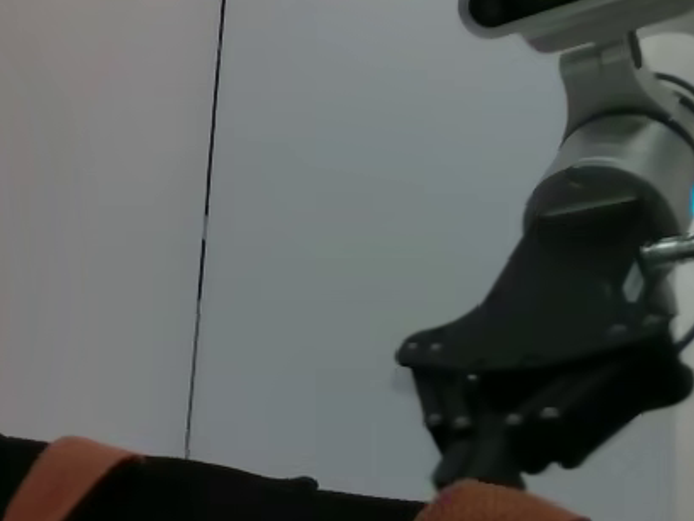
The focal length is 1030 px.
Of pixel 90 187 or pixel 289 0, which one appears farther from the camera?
pixel 289 0

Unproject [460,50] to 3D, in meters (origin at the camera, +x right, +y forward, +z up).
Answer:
(0.096, 0.890, 0.178)

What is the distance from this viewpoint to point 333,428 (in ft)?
2.798

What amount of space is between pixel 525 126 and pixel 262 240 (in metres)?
0.242

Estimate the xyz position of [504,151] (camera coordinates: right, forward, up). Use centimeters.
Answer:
(13.0, 86.3, 8.9)

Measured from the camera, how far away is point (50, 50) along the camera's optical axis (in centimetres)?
73.1

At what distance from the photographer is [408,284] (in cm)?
86.1

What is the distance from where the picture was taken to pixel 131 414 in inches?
31.59

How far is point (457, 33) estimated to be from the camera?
35.14 inches

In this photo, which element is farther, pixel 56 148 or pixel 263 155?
pixel 263 155

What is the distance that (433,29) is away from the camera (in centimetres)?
89.9

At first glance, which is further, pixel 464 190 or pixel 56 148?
pixel 464 190

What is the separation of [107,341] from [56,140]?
6.16 inches

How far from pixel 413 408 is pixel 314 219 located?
183mm

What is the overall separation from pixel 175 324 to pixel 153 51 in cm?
22.7

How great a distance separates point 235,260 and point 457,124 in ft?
0.733

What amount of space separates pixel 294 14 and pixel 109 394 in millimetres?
383

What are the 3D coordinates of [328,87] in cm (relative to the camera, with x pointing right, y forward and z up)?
(-1.7, 91.4, 15.2)

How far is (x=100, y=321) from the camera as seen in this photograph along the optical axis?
772 millimetres

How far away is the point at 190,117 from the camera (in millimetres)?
899

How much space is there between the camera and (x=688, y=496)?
109.0cm
